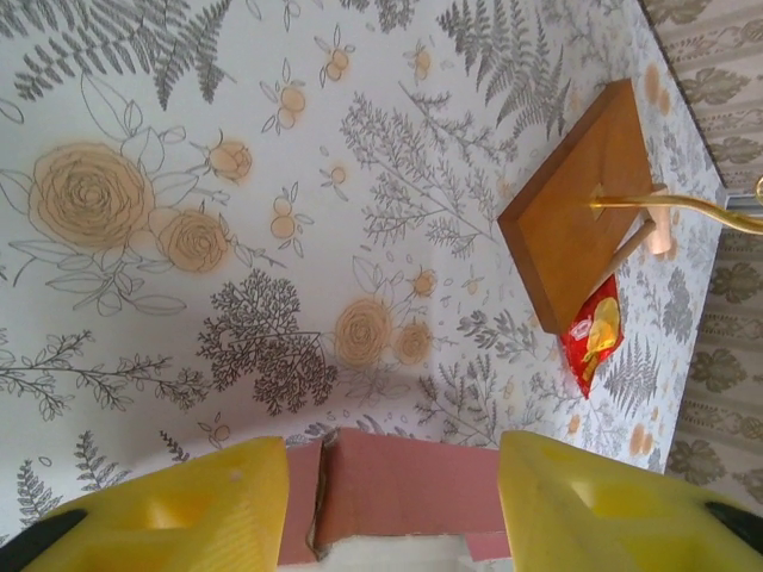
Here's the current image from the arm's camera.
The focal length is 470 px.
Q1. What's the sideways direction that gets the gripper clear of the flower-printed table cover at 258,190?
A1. right

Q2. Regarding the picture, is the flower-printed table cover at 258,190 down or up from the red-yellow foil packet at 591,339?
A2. up

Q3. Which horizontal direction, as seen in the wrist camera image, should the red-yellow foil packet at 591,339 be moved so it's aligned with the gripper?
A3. left

